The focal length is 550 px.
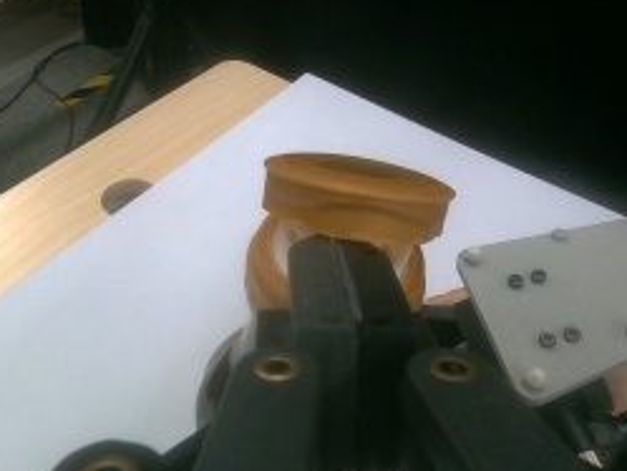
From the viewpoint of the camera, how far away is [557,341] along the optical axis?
15.1cm

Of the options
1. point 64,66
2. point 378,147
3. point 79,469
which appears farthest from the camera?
point 64,66

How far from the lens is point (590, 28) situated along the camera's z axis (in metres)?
0.82

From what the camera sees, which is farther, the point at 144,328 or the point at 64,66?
the point at 64,66

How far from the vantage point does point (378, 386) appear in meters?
0.08

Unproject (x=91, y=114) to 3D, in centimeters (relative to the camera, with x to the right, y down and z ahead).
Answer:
(-66.0, -35.9, 159.2)

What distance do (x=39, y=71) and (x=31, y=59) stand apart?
77 millimetres

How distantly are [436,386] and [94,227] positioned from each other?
42.3 centimetres

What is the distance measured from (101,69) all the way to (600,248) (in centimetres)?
184.8

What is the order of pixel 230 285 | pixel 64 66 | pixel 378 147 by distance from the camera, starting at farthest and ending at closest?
pixel 64 66 → pixel 378 147 → pixel 230 285

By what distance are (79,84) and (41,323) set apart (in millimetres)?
1534

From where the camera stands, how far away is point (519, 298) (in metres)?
0.16

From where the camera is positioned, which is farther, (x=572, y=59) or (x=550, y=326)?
(x=572, y=59)

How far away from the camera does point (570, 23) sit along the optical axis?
829 millimetres

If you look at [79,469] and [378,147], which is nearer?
[79,469]

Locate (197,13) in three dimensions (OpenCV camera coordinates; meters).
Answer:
(-0.291, -0.553, 1.358)

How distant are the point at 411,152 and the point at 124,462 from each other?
509mm

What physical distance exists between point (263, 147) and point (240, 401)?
463 mm

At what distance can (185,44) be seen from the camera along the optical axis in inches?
59.08

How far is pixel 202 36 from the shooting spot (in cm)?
141.4

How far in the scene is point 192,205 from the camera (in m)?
0.45

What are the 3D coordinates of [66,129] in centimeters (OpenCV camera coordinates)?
(-70.9, -30.3, 153.0)

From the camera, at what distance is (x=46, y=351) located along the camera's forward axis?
33.8cm
